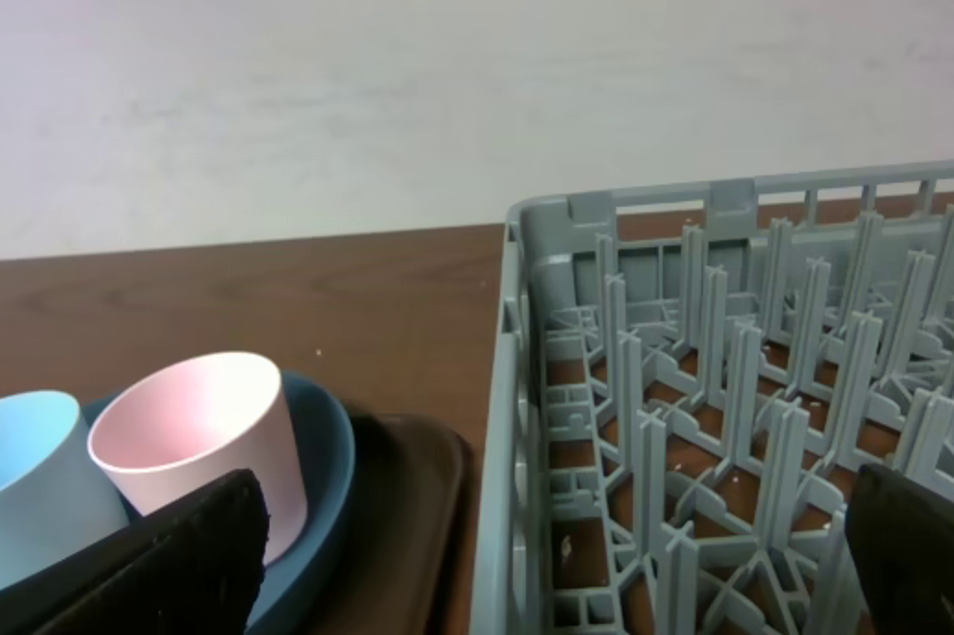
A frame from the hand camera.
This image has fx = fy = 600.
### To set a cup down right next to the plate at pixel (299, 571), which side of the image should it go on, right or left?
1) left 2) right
1)

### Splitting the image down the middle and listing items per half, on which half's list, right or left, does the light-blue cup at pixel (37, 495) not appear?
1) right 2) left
1)

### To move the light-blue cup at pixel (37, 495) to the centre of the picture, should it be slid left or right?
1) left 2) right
2)

